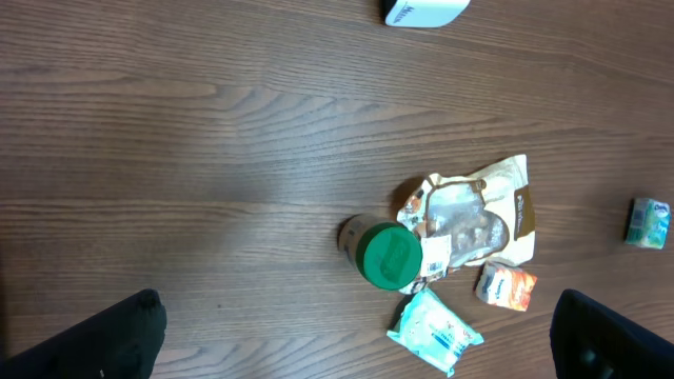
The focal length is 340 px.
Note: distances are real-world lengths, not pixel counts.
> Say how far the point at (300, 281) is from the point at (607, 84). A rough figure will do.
~54 centimetres.
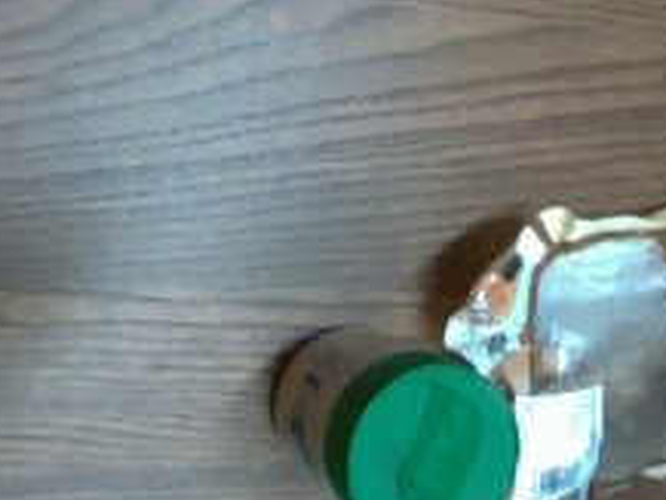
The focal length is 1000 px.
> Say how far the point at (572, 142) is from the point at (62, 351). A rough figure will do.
~24 centimetres.
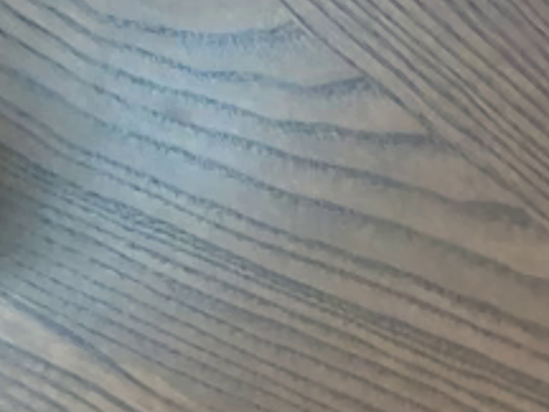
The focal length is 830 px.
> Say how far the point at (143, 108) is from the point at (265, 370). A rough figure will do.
~10 centimetres.
